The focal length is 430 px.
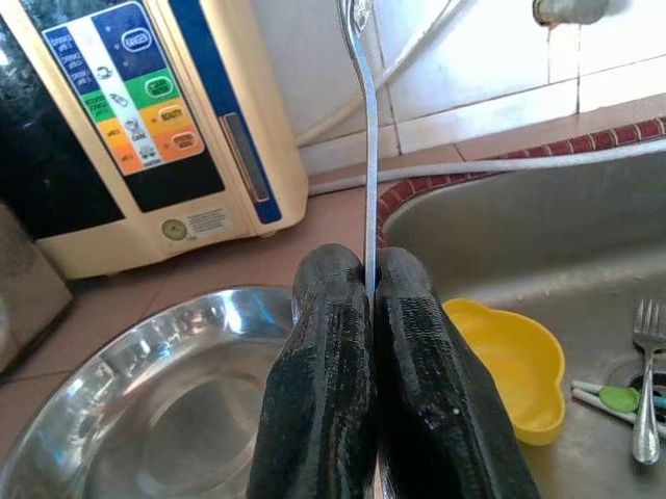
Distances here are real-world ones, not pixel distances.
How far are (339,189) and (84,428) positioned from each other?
29.9 cm

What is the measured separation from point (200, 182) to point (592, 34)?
0.41 meters

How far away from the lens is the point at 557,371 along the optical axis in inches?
12.34

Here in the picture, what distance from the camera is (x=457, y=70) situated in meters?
0.43

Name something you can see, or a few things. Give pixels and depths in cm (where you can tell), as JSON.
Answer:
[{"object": "metal spoon", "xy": [372, 156]}, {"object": "steel bowl", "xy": [157, 416], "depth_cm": 23.2}, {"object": "fork", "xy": [647, 364], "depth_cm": 34.9}]

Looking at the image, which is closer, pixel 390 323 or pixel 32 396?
pixel 390 323

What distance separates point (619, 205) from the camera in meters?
0.40

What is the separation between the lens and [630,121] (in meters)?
0.41

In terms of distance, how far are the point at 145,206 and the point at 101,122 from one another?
0.07 meters

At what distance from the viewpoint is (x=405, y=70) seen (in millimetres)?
434

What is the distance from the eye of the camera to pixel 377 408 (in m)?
0.06

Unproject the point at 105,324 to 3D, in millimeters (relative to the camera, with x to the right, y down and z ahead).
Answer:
(-183, 61, 331)

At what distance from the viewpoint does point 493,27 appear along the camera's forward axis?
41.4 cm

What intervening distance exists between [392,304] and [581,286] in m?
0.44

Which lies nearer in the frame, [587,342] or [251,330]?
[251,330]

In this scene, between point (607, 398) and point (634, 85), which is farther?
point (634, 85)

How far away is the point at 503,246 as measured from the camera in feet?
1.41

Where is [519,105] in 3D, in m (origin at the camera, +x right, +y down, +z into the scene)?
(0.199, -0.155, 0.450)
